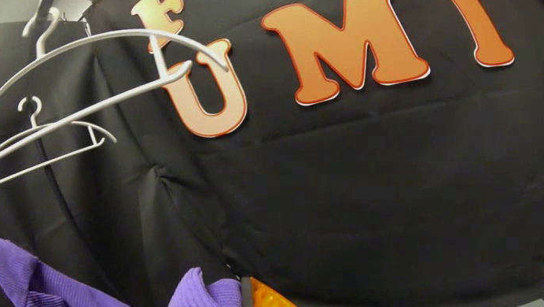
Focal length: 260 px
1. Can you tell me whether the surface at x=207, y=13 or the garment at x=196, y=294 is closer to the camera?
The garment at x=196, y=294, by the look of it.
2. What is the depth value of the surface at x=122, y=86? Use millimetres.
899 millimetres from the camera.
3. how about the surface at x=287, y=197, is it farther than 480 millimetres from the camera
Yes.
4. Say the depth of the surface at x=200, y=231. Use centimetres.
I'd estimate 99.9 centimetres.
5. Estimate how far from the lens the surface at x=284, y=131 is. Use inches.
29.6 inches, roughly.
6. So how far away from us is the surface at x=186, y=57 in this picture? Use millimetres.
Close to 764 millimetres.
